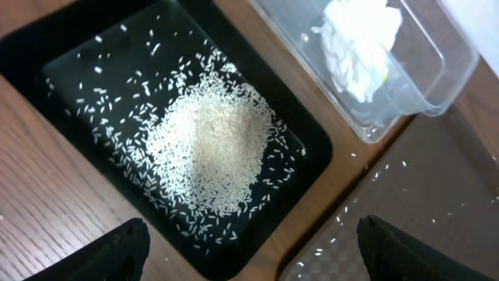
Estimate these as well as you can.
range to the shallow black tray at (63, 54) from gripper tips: 26 cm
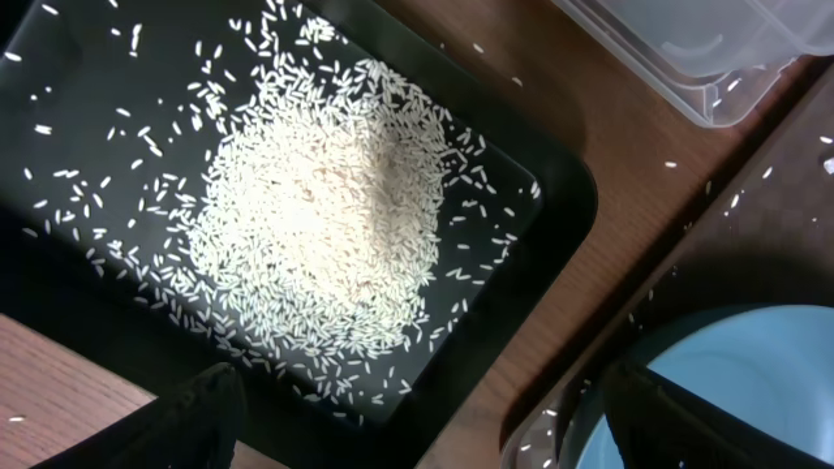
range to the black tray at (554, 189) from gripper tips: 15 cm
